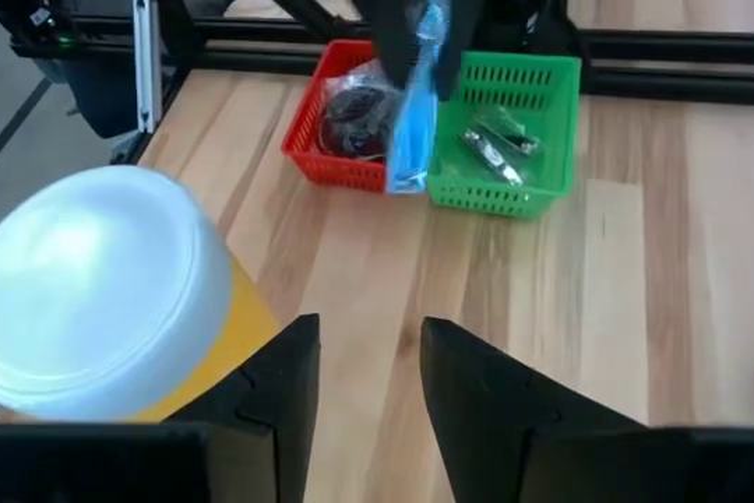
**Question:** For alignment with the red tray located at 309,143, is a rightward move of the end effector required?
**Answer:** No

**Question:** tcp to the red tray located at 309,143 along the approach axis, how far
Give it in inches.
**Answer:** About 13.8in

